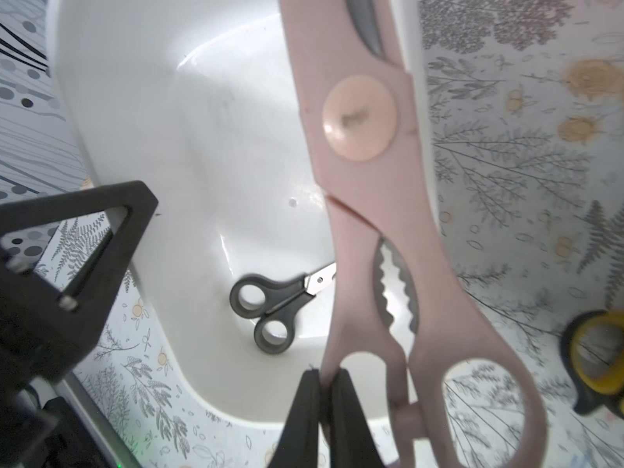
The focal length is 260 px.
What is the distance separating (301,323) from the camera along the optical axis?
218mm

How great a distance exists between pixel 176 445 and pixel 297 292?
0.186m

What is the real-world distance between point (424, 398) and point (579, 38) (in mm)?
275

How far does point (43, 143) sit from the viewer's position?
0.362 meters

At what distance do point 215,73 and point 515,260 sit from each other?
0.789ft

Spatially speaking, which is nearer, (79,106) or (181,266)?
(79,106)

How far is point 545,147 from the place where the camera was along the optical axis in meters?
0.186

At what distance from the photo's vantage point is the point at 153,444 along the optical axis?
25.8 centimetres

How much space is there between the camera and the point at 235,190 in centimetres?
20.0

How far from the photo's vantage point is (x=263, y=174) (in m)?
0.193

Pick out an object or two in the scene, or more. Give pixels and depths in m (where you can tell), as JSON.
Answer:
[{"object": "pink scissors", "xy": [359, 114]}, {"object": "storage box", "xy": [123, 100], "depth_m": 0.153}]

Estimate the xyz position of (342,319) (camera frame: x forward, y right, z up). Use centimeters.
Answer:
(8.0, 1.0, -2.4)

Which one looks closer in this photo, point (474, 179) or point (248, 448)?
point (474, 179)

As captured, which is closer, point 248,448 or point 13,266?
point 13,266

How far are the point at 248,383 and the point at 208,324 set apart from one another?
49mm

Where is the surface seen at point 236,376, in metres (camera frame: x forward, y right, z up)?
(0.195, -0.055, -0.097)

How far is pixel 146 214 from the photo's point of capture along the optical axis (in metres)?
0.149

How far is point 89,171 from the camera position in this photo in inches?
5.42
